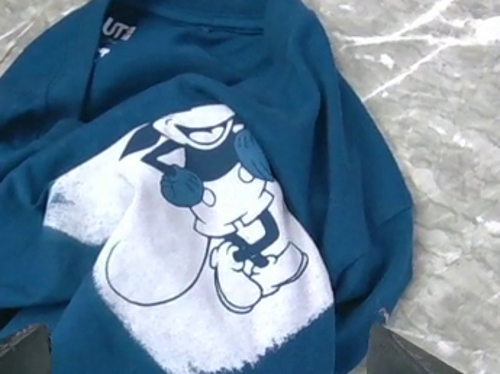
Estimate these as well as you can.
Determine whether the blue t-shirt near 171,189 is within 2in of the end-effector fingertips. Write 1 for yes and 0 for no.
0
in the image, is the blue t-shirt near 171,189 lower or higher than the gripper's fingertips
higher
